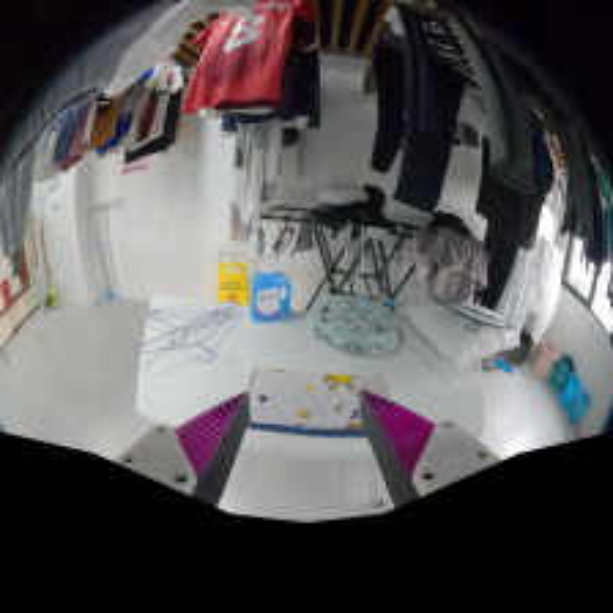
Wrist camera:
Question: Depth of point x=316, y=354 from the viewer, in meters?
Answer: The camera sees point x=316, y=354 at a depth of 0.742 meters.

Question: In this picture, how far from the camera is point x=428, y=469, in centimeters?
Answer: The estimated depth of point x=428, y=469 from the camera is 6.5 centimeters.

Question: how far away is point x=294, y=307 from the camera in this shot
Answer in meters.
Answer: In camera coordinates, point x=294, y=307 has a depth of 2.158 meters.

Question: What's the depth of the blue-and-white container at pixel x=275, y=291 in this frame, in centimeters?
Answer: From where the picture was taken, the blue-and-white container at pixel x=275, y=291 is about 83.5 centimeters away.

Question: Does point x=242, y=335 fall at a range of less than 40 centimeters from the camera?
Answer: No.

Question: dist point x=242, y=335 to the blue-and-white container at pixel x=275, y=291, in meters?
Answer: A straight line from point x=242, y=335 to the blue-and-white container at pixel x=275, y=291 would be 0.190 meters long.

